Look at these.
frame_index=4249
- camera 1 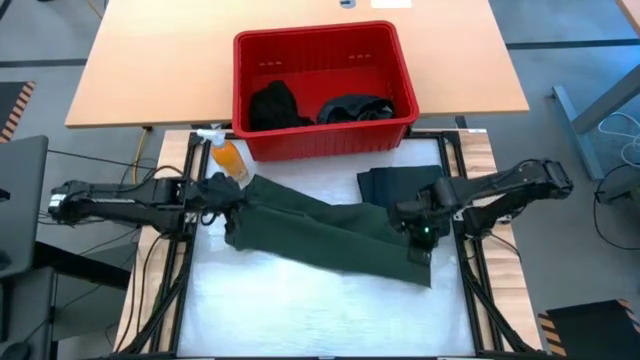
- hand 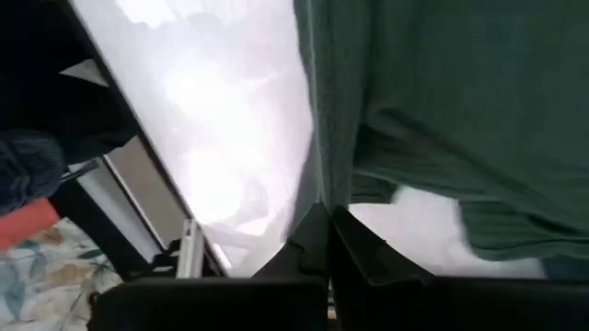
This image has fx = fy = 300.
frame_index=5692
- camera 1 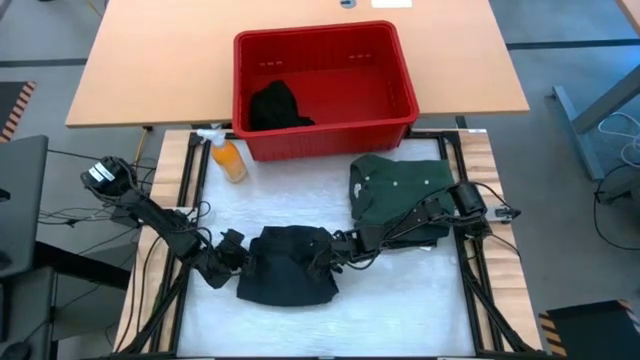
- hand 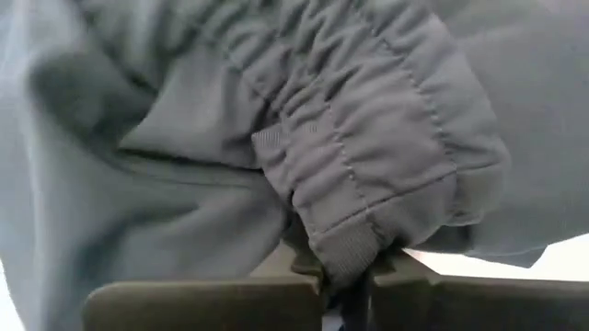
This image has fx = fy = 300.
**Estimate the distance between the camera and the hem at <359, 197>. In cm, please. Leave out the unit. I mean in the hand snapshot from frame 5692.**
7.9

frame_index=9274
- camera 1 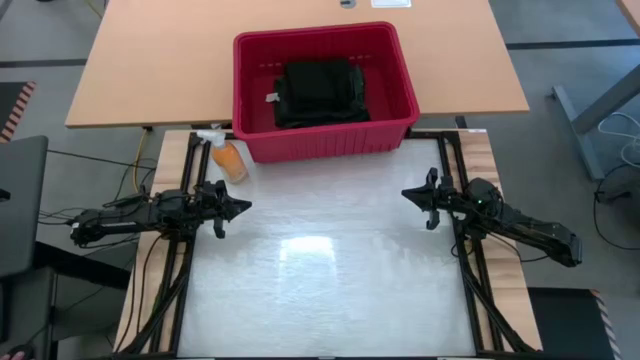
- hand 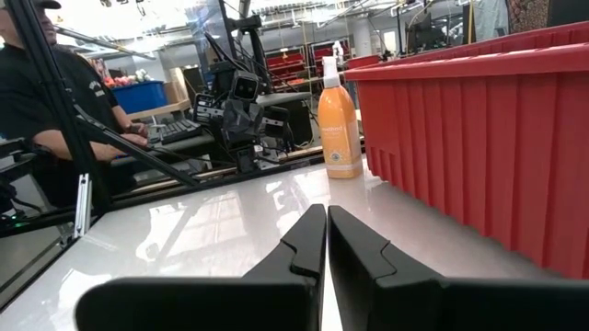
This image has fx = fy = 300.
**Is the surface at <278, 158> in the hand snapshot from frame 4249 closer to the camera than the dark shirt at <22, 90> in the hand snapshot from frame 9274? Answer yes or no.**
Yes.

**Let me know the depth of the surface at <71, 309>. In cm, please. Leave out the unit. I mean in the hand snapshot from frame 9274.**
40.2

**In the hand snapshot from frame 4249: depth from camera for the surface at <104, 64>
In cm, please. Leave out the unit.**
28.2

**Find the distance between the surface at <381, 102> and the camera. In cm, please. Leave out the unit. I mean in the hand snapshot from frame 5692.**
8.3

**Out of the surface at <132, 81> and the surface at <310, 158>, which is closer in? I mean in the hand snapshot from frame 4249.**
surface at <310, 158>

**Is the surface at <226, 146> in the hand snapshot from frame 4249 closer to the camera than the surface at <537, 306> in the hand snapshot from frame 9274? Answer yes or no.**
No.

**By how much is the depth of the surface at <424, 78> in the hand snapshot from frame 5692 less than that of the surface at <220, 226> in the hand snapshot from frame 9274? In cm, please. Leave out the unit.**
47.2

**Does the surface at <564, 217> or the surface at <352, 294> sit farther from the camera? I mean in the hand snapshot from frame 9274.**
surface at <564, 217>

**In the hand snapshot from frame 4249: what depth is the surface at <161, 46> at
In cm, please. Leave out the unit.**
24.8

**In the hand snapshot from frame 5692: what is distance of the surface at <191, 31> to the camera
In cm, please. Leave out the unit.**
10.2

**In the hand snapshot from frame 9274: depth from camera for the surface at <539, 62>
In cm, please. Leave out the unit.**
22.7

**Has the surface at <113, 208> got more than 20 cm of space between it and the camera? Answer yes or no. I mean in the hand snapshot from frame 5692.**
No.

